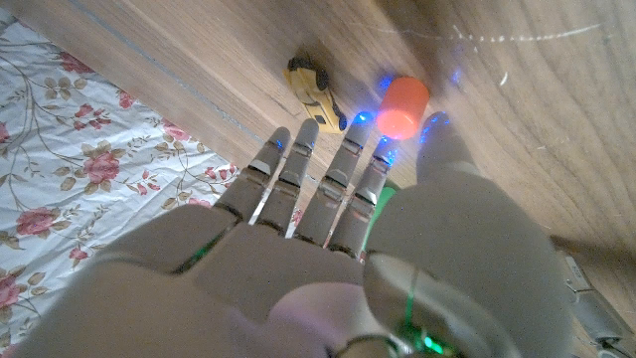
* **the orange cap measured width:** 0.024 meters
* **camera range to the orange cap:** 0.126 meters
